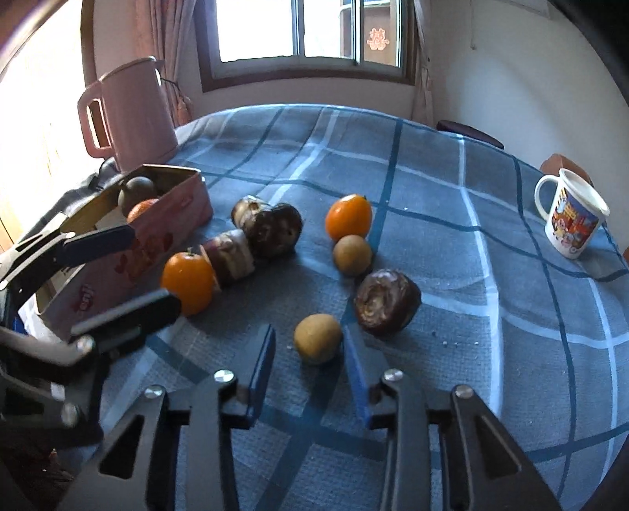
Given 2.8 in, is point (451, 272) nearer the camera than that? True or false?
false
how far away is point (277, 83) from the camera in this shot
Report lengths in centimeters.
102.8 cm
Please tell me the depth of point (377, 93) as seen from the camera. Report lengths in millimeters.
1457 mm
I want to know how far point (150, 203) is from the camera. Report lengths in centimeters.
16.8 cm
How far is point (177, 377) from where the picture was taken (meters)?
0.115 m
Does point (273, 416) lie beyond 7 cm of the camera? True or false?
true
